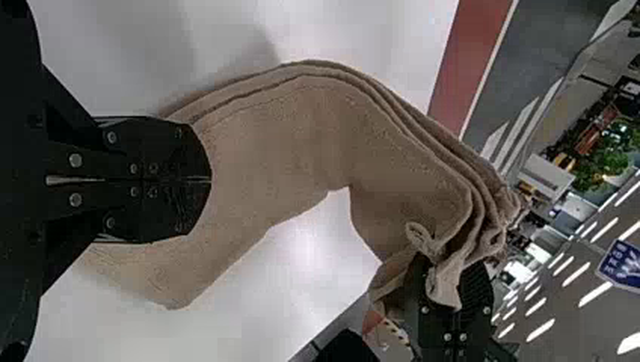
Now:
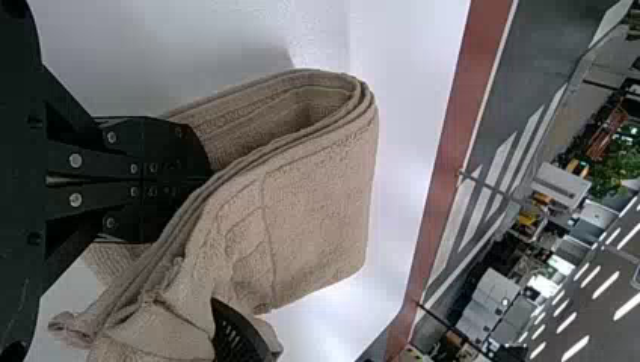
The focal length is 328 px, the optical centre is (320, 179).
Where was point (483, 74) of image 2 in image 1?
[481, 62]
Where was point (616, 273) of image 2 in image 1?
[587, 264]
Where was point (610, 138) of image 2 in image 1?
[599, 134]
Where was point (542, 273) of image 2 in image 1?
[519, 260]
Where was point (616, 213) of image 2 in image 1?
[596, 207]
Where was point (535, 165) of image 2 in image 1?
[523, 155]
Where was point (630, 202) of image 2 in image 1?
[609, 198]
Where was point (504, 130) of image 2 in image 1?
[497, 119]
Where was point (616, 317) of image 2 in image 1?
[581, 304]
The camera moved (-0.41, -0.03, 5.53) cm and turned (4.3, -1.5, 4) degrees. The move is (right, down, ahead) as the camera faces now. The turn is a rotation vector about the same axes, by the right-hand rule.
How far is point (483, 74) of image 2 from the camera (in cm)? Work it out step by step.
Same point in image 1: (481, 62)
Lens distortion: small
Without the rotation = (481, 62) rotated by (-4.3, 1.5, -4) degrees = (480, 77)
Disparity in x = 480 - 483 = -3 px, too small to triangulate
Depth by eye ≈ 267.0 cm
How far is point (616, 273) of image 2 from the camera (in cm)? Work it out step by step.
Same point in image 1: (587, 264)
Lens distortion: small
Without the rotation = (587, 264) rotated by (-4.3, 1.5, -4) degrees = (614, 273)
Disparity in x = 614 - 616 = -2 px, too small to triangulate
Depth by eye ≈ 743.9 cm
